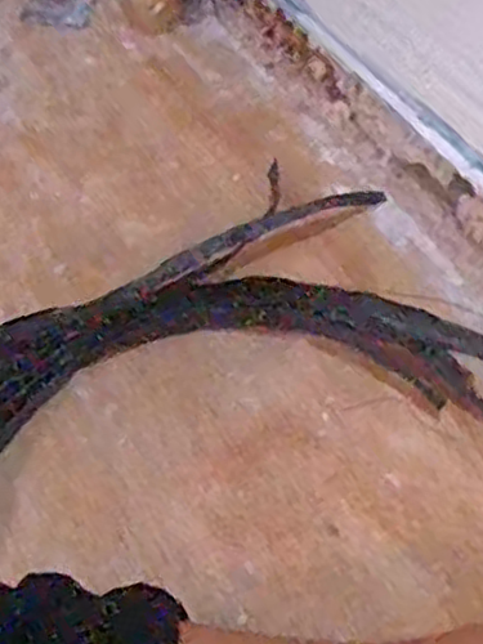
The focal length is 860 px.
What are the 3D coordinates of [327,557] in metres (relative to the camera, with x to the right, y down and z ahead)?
(0.042, 0.115, 0.439)

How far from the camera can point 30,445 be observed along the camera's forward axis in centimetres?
45.9

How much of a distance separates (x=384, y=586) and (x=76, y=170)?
1.149 feet

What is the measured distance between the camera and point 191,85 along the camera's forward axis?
0.698 meters

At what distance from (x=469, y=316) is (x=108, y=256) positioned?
23.2 centimetres

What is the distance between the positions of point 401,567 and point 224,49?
458 mm

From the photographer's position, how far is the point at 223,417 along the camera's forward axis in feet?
1.582

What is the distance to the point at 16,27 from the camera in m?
0.724

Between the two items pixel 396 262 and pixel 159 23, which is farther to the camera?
pixel 159 23

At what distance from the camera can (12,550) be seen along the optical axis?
427 mm

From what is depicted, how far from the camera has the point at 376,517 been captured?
45.3 cm

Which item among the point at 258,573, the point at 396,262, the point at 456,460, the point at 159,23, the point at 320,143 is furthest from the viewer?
the point at 159,23

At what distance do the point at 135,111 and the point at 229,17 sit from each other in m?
0.134

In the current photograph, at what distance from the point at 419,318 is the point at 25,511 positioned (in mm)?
249

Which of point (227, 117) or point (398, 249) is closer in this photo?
point (398, 249)

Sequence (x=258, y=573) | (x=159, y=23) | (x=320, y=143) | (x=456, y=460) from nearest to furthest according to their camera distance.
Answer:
(x=258, y=573) → (x=456, y=460) → (x=320, y=143) → (x=159, y=23)

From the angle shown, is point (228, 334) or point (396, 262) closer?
point (228, 334)

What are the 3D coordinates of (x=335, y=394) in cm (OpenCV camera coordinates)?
(5.3, 4.1, 49.6)

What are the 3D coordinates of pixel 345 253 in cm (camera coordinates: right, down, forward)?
(6.9, -4.6, 57.1)

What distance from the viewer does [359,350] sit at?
512 mm

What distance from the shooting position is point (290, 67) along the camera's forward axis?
27.16 inches

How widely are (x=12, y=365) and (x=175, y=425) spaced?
3.84 inches

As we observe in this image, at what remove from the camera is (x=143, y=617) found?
1.237 ft
